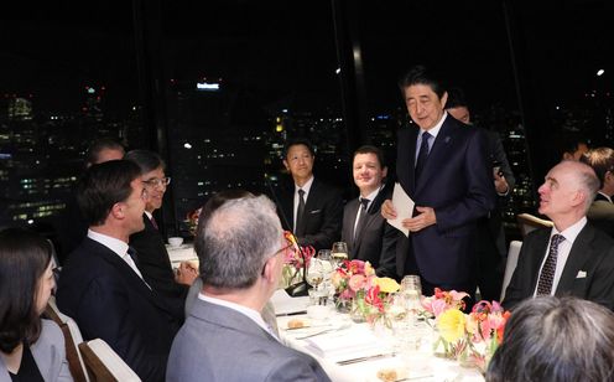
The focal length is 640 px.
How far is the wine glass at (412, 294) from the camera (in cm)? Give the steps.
Endpoints: (410, 274), (412, 313)
Actual size ≈ 14.8 cm
Size in pixels = √((412 - 410)² + (313 - 274)²) = 39 px
Depth = focal length · actual size / size in pixels = 640 · 14.8 / 39 = 242.9 cm
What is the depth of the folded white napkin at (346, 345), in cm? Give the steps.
Endpoints: (311, 338), (392, 351)
Actual size ≈ 29.5 cm
Size in pixels = √((392 - 311)² + (351 - 338)²) = 82 px
Depth = focal length · actual size / size in pixels = 640 · 29.5 / 82 = 230.2 cm
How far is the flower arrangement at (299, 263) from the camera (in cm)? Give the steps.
Endpoints: (288, 231), (283, 289)
Actual size ≈ 31.0 cm
Size in pixels = √((288 - 283)² + (289 - 231)²) = 58 px
Depth = focal length · actual size / size in pixels = 640 · 31.0 / 58 = 342.1 cm
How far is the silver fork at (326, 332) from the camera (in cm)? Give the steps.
Endpoints: (297, 339), (349, 325)
Actual size ≈ 20.5 cm
Size in pixels = √((349 - 297)² + (339 - 325)²) = 54 px
Depth = focal length · actual size / size in pixels = 640 · 20.5 / 54 = 243.0 cm
